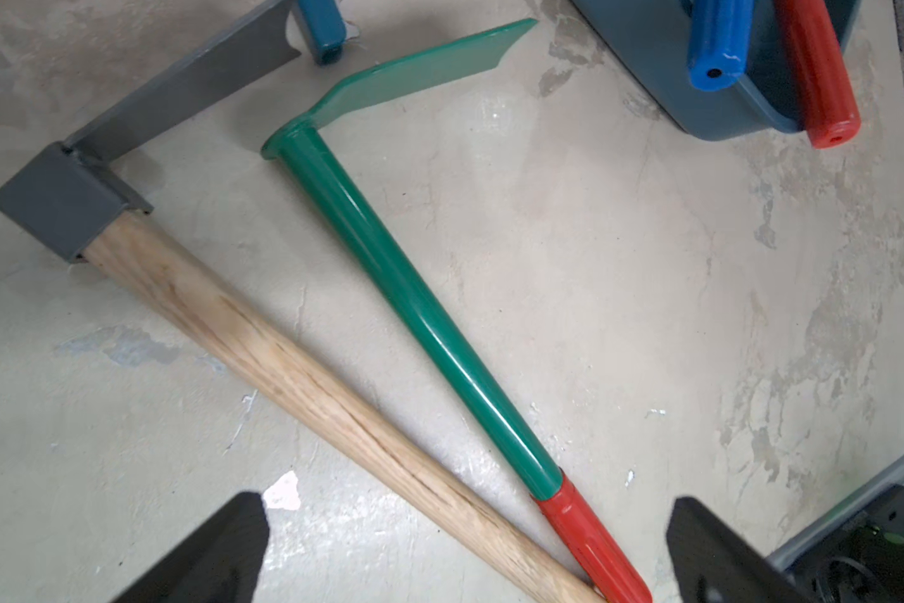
- How much reach is still needed along the approach axis to get level with the green hoe at [409, 315]?
[a] 12 cm
[b] 6 cm
- [a]
- If the gripper were to line up with the green hoe at [409, 315], would it shift left or right?
[a] left
[b] right
- [a]
- If I wanted my jaws lined up with the wooden-handled hoe at [312, 386], how far would I slide sideways?
[a] right by 7 cm
[b] left by 7 cm
- [b]
- Need depth of the wooden-handled hoe at [312, 386] from the camera.
[a] 19 cm
[b] 36 cm
- [a]
